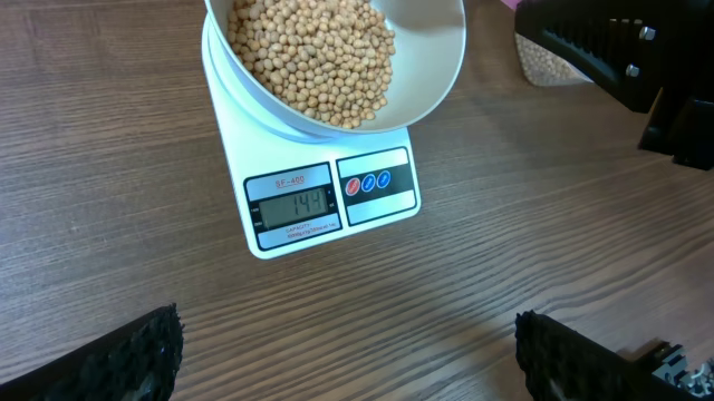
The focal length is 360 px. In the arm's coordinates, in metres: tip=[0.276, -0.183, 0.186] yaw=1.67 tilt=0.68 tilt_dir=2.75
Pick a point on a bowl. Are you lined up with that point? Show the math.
Bowl: pixel (427, 21)
Where the gripper would land if lowered vertically: (263, 275)
Offset right in the image ≈ 0.102 m
Offset up in the image ≈ 0.191 m
Image right, in the arm's axes = (cos(yaw), sin(yaw)) = (cos(1.67), sin(1.67)) = (-0.099, 0.995)
Image up, in the arm's axes = (-sin(yaw), cos(yaw)) = (-0.995, -0.099)
Move = offset right × image right + offset up × image up = 0.102 × (-0.099, 0.995) + 0.191 × (-0.995, -0.099) = (-0.200, 0.083) m
Goal = tip + move = (0.276, -0.183) + (-0.200, 0.083) = (0.076, -0.100) m
Distance to move = √((-0.200)² + 0.083²) = 0.217 m
Lined up (within 0.02 m)? 0.217 ≥ 0.02, so no
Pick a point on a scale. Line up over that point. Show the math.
Scale: pixel (324, 187)
Where the gripper would land if lowered vertically: (263, 275)
Offset right in the image ≈ 0.041 m
Offset up in the image ≈ 0.069 m
Image right, in the arm's axes = (cos(yaw), sin(yaw)) = (cos(1.67), sin(1.67)) = (-0.099, 0.995)
Image up, in the arm's axes = (-sin(yaw), cos(yaw)) = (-0.995, -0.099)
Move = offset right × image right + offset up × image up = 0.041 × (-0.099, 0.995) + 0.069 × (-0.995, -0.099) = (-0.073, 0.034) m
Goal = tip + move = (0.276, -0.183) + (-0.073, 0.034) = (0.203, -0.149) m
Distance to move = √((-0.073)² + 0.034²) = 0.081 m
Lined up before the move (within 0.02 m)? 0.081 ≥ 0.02, so no
